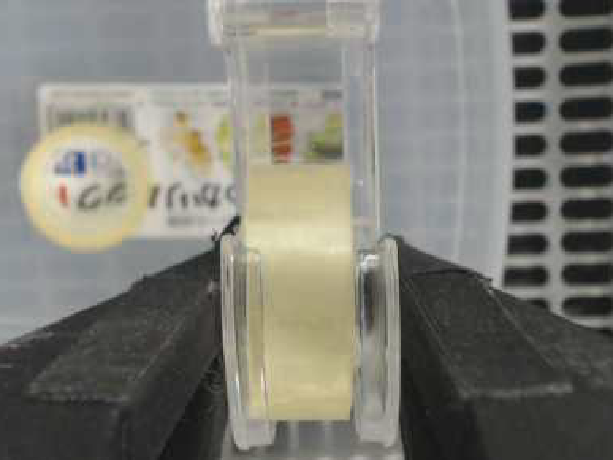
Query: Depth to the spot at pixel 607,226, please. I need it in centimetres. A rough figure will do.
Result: I'd estimate 43cm.
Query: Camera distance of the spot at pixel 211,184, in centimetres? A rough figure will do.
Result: 35cm, roughly.
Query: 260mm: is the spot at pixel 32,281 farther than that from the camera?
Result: Yes.
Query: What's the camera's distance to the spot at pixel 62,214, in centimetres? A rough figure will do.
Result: About 34cm.
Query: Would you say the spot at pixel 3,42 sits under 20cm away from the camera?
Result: No.
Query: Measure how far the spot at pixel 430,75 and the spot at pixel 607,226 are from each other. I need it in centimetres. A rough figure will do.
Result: I get 13cm.
